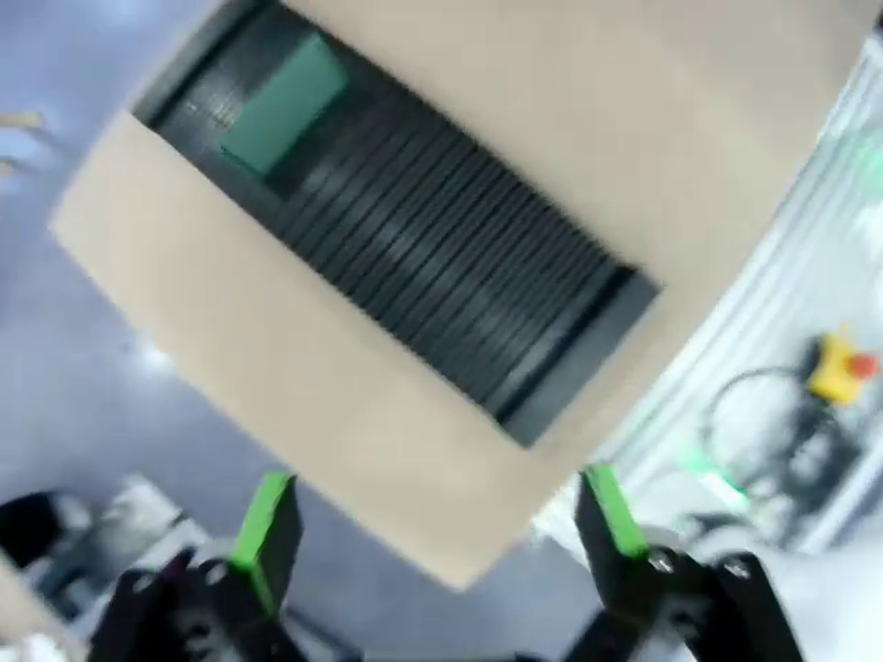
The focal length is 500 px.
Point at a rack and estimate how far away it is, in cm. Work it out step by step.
Location: (442, 264)
Edge pixels: (329, 282), (458, 128)
Size in pixels = √((458 − 329)² + (282 − 128)²) = 201 px
True size ≈ 17.1 cm
Distance = focal length × true size / size in pixels = 500 × 17.1 / 201 = 42.5 cm
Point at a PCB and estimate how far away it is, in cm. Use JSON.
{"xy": [283, 104], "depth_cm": 35.5}
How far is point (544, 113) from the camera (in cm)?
41.9
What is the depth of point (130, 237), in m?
0.43
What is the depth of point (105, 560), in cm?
132.4
